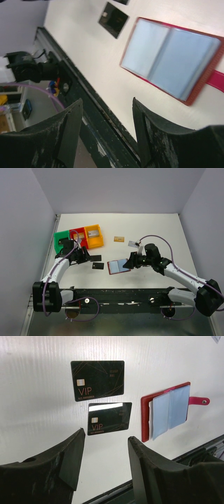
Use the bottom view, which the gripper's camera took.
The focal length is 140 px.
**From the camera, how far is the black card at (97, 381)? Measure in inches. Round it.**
8 in

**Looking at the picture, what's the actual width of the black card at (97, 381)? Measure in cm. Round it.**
5 cm

